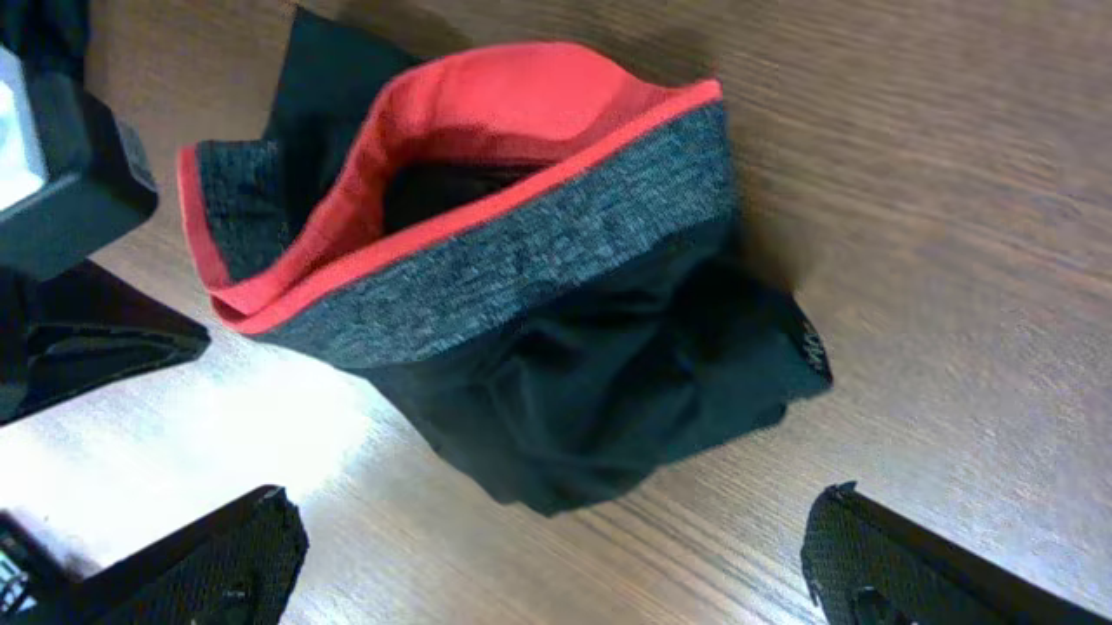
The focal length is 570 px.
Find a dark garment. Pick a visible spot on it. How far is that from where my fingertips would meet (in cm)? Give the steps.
Where the fingertips would meet: pixel (549, 517), depth ~ 9.5 cm
Dark garment: pixel (577, 346), depth ~ 21.2 cm
Forward = object depth - fingertip depth = 21.2 - 9.5 = 11.7 cm
Right of the fingertips ~ 1.0 cm
Down from the fingertips ~ -2.2 cm
Total distance = sqrt(forward**2 + right**2 + down**2) = sqrt(11.7**2 + 1.0**2 + (-2.2)**2) = 11.9 cm
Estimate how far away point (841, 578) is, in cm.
8.5
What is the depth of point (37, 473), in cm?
50.0
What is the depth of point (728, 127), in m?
0.23
